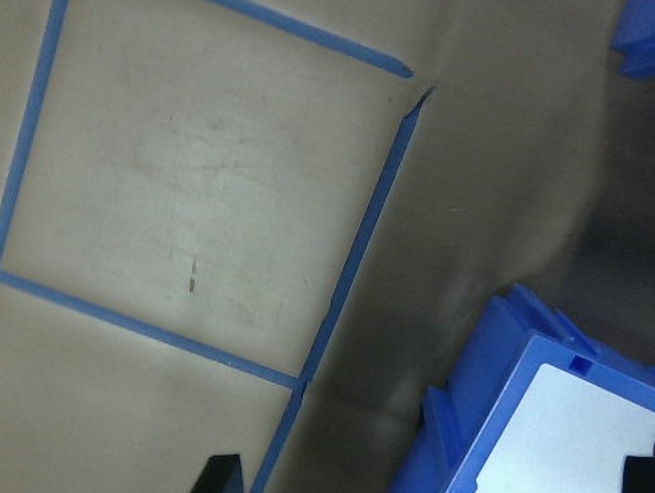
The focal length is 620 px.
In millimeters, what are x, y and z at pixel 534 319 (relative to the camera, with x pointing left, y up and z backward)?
(-127, -45, -370)

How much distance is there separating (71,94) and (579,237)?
362mm

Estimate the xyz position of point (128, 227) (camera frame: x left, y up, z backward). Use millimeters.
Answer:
(140, 13, -448)

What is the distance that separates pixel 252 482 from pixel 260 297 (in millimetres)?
150

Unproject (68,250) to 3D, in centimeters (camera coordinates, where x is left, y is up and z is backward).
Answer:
(18.4, -0.3, -45.5)

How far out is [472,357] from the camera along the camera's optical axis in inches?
16.22

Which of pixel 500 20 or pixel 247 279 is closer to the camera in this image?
pixel 500 20

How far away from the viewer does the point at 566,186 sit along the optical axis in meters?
0.417

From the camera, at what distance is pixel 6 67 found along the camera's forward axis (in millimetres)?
434

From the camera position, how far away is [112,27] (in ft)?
1.388

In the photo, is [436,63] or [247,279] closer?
[436,63]

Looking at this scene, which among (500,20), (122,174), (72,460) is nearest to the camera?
(500,20)

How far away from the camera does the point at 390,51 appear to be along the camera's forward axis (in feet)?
1.347

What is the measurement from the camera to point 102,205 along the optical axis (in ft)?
1.465

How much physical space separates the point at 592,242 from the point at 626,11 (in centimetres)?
15.2

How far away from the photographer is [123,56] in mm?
426

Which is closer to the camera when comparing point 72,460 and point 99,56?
point 99,56

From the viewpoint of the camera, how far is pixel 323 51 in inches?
16.31

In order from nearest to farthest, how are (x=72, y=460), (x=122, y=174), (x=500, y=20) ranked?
(x=500, y=20)
(x=122, y=174)
(x=72, y=460)

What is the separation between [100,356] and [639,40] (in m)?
0.424

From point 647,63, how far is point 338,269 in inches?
9.38

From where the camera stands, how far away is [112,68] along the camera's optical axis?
0.428 metres

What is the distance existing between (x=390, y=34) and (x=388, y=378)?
242 millimetres
